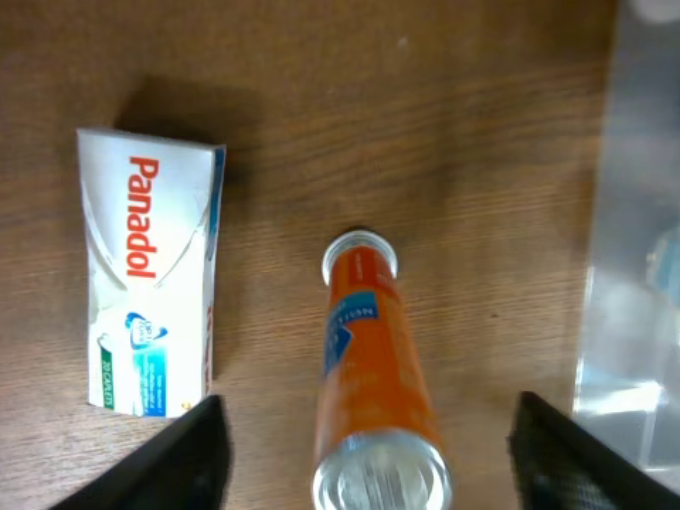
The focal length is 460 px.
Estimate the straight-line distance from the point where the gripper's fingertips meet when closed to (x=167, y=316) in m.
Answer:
0.129

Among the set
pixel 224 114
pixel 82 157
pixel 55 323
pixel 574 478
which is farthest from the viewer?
pixel 55 323

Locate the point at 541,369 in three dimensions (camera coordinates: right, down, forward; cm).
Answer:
(10.6, 6.0, 23.4)

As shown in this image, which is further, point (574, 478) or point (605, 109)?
point (605, 109)

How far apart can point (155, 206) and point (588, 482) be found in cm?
17.1

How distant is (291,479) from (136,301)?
0.441 ft

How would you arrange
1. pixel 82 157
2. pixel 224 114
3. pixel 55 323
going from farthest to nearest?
pixel 55 323
pixel 224 114
pixel 82 157

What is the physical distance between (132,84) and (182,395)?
0.137 meters

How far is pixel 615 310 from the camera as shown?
0.733 ft

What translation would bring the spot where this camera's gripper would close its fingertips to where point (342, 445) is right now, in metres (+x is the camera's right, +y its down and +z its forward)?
(-0.006, 0.002, -0.008)

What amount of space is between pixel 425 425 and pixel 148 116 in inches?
6.97

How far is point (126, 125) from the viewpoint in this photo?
20.5cm

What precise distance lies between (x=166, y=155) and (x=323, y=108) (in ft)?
0.221

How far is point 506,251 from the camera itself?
0.709 feet

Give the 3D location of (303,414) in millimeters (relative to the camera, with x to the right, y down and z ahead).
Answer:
(-19, 84, 244)

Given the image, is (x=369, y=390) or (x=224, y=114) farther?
(x=224, y=114)

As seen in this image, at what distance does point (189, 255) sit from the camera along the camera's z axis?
190mm

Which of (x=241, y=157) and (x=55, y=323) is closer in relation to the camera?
(x=241, y=157)

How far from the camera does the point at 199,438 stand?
0.266 ft

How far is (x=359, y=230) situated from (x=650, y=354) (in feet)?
0.555

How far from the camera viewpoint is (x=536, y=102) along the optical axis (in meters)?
0.197

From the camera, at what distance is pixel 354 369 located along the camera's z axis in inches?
4.30

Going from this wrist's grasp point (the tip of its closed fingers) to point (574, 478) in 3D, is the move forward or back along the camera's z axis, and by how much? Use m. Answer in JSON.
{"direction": "back", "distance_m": 0.030}

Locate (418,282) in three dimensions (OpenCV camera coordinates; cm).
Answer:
(3.9, 1.3, 22.2)

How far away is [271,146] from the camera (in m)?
0.206

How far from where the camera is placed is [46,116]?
20.5 centimetres

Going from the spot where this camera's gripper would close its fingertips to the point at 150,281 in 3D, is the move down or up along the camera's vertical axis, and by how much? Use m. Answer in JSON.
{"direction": "up", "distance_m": 0.023}
